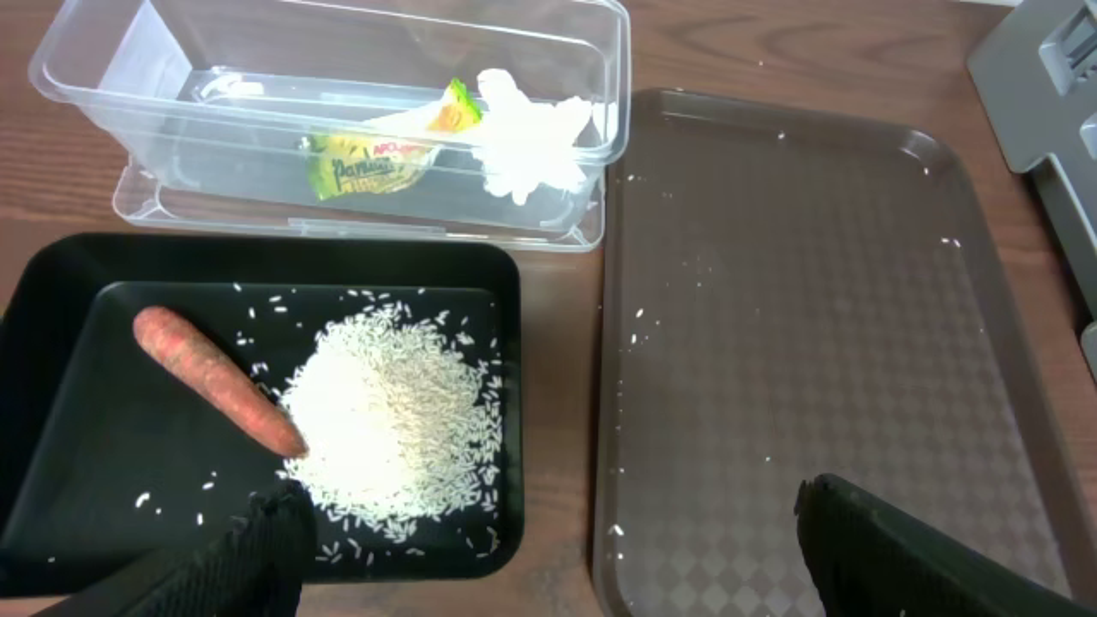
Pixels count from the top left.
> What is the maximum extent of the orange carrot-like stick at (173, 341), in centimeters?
~12.4 centimeters
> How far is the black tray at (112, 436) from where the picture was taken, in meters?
~0.304 meters
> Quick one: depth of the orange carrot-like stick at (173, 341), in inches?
~12.0 inches
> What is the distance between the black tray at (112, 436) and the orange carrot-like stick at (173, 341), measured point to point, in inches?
~2.4 inches
